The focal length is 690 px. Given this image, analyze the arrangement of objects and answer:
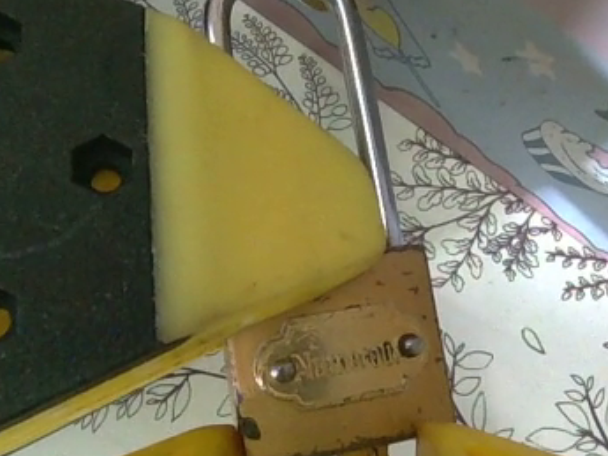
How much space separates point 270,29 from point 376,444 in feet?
0.306

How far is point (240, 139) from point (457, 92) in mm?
56

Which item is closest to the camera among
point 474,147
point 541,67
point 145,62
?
point 145,62

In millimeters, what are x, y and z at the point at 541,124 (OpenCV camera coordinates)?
(37, -16, 105)

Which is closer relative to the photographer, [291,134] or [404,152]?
[291,134]

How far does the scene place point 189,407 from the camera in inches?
5.17

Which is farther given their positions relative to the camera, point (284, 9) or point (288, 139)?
point (284, 9)

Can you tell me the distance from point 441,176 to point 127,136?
0.275 ft

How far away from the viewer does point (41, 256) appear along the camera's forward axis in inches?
2.44

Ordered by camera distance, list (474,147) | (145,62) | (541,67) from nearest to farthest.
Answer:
(145,62)
(541,67)
(474,147)

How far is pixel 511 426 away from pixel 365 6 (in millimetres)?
80

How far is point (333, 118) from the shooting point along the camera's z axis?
5.60 inches

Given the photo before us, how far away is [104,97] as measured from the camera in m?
0.068

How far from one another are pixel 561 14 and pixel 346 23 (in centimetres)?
3.4

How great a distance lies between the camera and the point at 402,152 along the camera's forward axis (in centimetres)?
14.0

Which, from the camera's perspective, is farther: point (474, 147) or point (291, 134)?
point (474, 147)

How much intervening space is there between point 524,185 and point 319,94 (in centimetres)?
4.6

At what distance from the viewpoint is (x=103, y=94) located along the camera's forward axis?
0.068 m

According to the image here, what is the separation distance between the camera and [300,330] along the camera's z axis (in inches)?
3.51

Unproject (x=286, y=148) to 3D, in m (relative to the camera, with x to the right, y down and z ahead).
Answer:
(-0.002, -0.009, 0.080)

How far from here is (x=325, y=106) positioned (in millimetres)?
143

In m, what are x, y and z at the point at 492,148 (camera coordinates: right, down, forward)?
(0.035, -0.015, 0.125)

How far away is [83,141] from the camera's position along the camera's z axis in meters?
0.066
